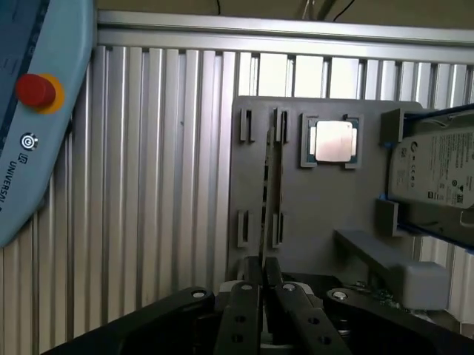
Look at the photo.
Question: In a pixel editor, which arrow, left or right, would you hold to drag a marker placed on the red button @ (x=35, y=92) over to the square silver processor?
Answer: Right

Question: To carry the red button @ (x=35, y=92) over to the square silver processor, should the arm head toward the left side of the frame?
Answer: No

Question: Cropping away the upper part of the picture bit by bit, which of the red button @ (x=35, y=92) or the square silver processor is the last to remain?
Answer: The square silver processor

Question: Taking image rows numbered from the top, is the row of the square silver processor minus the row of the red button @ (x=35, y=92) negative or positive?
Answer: Positive

